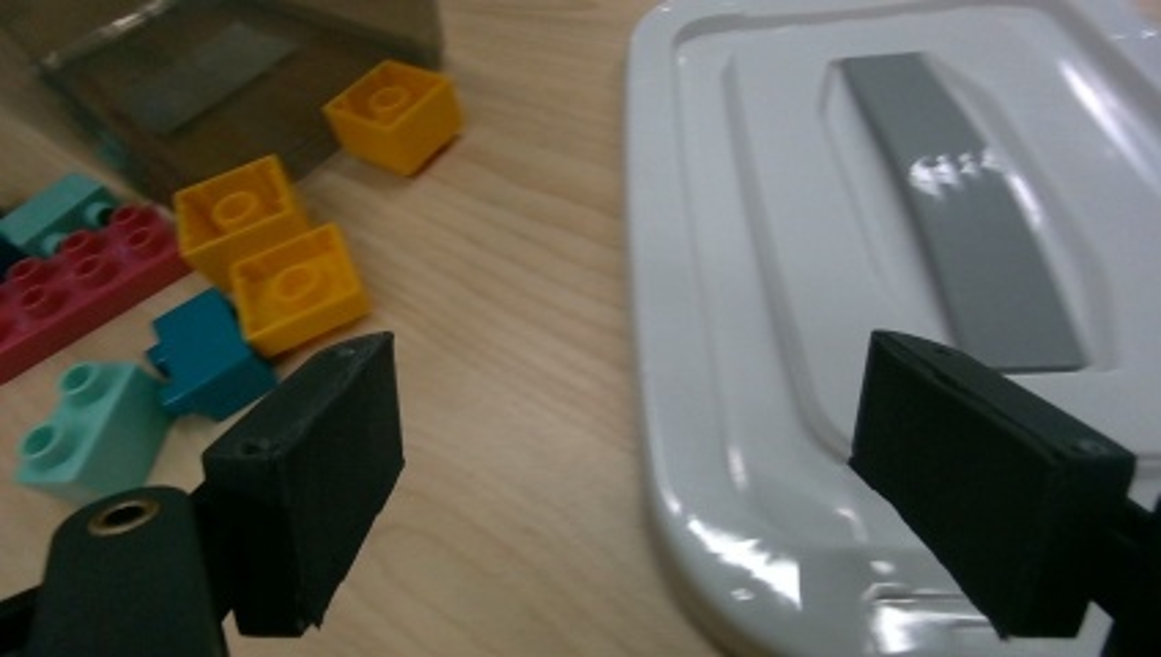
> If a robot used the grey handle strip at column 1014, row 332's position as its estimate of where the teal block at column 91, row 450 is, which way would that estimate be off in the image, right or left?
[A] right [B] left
A
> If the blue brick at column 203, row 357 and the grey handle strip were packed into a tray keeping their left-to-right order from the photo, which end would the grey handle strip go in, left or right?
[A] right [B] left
A
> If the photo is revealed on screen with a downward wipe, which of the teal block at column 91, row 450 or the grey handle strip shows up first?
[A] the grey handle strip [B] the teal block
A
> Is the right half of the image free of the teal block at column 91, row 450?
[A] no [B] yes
B
